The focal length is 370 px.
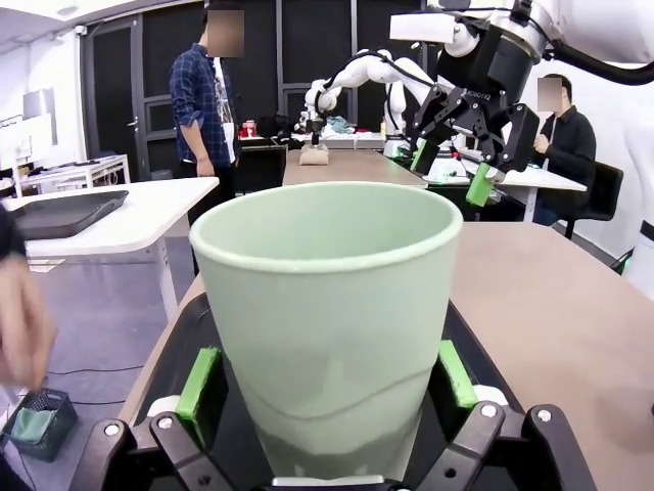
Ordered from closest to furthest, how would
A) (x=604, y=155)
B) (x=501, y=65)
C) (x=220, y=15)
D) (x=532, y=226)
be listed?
(x=501, y=65), (x=532, y=226), (x=220, y=15), (x=604, y=155)

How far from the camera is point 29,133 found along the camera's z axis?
107.50 inches

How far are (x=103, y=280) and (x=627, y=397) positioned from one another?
9.371 feet

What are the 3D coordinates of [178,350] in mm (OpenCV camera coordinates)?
(-129, 85, 297)

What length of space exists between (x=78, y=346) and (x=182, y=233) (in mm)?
1773

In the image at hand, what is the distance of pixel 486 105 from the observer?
316 millimetres

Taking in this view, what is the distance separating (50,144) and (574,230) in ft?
17.657

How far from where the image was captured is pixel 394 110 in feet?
7.120

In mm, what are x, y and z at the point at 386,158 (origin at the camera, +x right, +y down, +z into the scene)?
(353, -551, 2090)

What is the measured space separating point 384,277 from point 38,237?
0.852m

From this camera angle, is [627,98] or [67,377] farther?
[627,98]

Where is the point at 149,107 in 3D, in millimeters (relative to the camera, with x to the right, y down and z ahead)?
(-2322, -1902, 4235)

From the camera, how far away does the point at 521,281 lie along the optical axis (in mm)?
424

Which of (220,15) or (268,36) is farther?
(268,36)

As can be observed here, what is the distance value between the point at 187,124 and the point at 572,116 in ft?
7.737

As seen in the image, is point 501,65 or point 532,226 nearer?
point 501,65

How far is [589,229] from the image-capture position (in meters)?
2.715

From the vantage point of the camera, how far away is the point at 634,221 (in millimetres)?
2098

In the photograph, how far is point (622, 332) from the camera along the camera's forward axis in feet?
0.995

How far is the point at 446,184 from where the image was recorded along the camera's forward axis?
150.6 cm

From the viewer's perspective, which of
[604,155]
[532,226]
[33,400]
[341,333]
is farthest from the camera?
[604,155]

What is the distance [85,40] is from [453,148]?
16.892 ft

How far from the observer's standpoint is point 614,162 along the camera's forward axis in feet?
7.436
